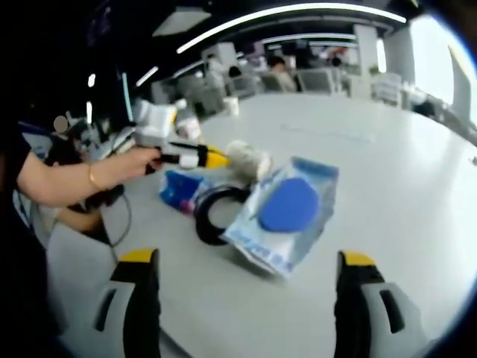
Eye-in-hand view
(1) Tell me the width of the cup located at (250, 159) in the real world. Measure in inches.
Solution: To grasp the cup located at (250, 159), the gripper must open about 2.2 in.
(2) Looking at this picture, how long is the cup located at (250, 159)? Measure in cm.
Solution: In real life, the cup located at (250, 159) is about 9.4 cm long.
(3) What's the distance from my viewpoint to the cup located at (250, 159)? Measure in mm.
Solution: In this image, the depth of the cup located at (250, 159) is roughly 291 mm.
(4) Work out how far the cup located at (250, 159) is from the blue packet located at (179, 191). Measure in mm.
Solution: The distance separating the cup located at (250, 159) and the blue packet located at (179, 191) is roughly 172 mm.
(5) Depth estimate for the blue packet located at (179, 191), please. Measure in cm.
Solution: From the viewpoint of this photo, the blue packet located at (179, 191) is 33.0 cm away.
